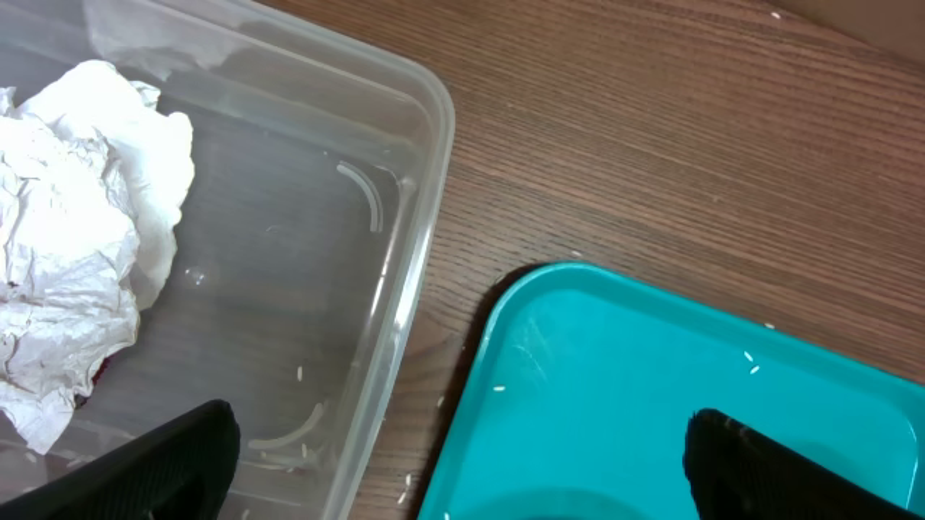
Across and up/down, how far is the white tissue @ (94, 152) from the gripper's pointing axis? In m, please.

You'd move 0.147 meters left and 0.030 meters up.

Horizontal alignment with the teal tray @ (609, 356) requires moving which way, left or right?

Right!

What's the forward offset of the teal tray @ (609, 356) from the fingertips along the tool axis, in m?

Close to 0.141 meters.

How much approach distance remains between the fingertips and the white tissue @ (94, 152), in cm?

Around 11.4 centimeters forward.

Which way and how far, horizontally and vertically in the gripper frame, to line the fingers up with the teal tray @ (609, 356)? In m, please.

Go 0.081 meters right and 0.090 meters down.

